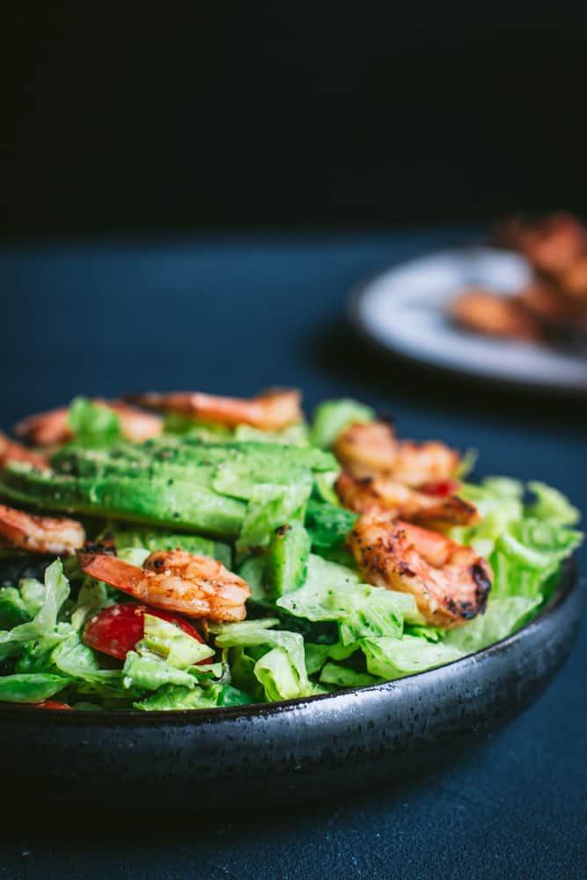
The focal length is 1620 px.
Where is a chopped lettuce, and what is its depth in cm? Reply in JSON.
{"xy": [348, 603], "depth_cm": 54.7}
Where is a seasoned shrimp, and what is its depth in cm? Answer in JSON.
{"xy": [231, 407], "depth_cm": 69.5}
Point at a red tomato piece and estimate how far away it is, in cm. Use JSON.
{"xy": [128, 628], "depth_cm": 53.4}
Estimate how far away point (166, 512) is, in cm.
57.4
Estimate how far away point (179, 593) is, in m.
0.532
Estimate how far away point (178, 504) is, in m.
0.573
